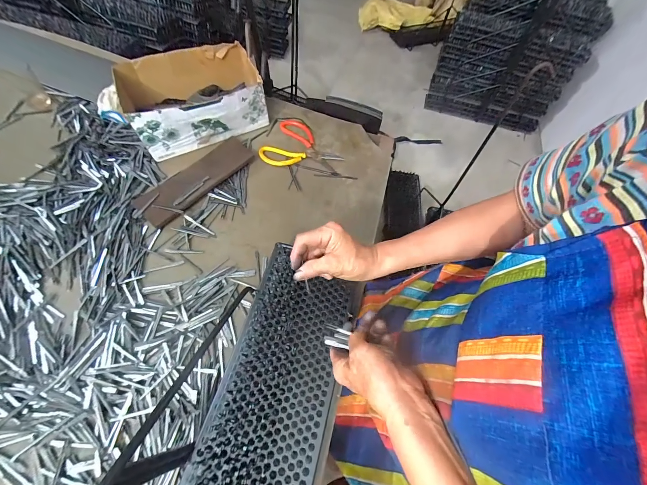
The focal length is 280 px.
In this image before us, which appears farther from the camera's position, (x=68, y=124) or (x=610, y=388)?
(x=68, y=124)

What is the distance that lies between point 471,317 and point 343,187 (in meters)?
0.403

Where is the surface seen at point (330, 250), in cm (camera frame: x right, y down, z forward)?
(0.9, 1.0, 35.9)

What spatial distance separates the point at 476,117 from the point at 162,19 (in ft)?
4.865

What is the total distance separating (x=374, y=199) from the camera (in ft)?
1.984

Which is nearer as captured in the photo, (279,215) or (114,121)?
(279,215)

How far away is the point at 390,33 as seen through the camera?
192.5 cm

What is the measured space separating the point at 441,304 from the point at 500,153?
1.400m

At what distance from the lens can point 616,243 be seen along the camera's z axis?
182mm

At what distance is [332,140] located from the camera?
69.2 centimetres

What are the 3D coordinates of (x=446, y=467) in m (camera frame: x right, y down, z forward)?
(0.104, 0.190, 0.239)

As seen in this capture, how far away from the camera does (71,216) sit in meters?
0.537

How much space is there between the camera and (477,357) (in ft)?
0.808

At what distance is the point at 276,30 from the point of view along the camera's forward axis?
1.800 meters

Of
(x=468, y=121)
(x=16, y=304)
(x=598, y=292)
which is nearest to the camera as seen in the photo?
(x=598, y=292)

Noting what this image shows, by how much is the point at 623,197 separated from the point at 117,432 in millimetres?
594

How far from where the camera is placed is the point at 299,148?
0.665 meters

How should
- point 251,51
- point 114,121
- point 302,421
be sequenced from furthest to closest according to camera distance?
point 114,121
point 251,51
point 302,421

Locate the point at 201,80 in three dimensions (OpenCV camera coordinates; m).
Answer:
(-0.303, -0.403, 0.702)

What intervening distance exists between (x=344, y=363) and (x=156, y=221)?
0.446m

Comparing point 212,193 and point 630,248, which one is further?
point 212,193

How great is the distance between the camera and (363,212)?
1.917 ft

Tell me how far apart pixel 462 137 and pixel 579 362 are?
1.572 m
